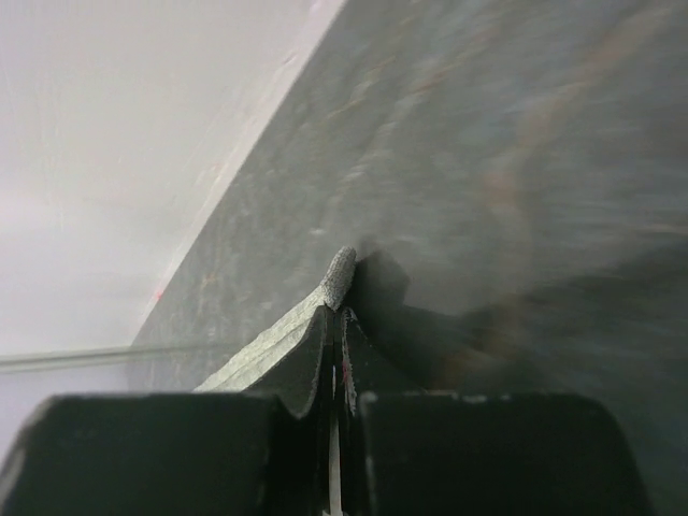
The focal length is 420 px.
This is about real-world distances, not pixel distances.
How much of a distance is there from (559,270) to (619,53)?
4.4 centimetres

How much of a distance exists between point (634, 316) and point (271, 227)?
176 mm

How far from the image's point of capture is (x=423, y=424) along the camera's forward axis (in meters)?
0.033

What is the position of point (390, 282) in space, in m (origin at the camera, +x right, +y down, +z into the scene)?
(0.016, 0.008, 0.139)

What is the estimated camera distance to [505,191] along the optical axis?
0.102 metres

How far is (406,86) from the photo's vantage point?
13.5 centimetres

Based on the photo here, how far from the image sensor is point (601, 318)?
83mm

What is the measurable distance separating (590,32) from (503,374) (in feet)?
0.254

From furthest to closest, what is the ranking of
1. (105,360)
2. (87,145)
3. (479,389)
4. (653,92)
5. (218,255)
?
(105,360), (218,255), (87,145), (479,389), (653,92)

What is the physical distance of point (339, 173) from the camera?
0.168 meters

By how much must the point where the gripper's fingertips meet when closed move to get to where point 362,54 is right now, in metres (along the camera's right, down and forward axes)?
(0.010, -0.098, 0.008)

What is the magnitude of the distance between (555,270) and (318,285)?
10.5 centimetres

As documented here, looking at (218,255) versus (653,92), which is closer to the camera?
(653,92)

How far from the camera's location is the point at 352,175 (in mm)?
161

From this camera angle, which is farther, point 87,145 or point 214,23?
point 87,145

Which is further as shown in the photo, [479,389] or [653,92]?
[479,389]

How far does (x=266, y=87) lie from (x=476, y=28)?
143 mm

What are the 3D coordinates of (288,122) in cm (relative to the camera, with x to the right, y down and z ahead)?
(-2.7, -6.9, 21.0)

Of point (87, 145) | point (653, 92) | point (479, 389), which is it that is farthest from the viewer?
point (87, 145)

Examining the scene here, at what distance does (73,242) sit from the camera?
0.374 meters

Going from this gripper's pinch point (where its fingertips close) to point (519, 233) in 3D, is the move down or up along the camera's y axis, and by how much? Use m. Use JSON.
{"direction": "up", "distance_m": 0.027}

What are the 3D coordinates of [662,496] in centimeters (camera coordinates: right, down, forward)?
(5.6, 4.2, 7.3)

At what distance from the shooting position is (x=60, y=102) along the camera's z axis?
21.5cm

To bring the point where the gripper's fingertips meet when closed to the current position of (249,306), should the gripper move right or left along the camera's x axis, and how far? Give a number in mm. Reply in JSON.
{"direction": "left", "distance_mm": 52}

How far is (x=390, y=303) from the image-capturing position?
138 millimetres

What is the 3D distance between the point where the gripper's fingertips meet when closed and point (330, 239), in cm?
3.7

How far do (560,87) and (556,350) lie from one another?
0.189 feet
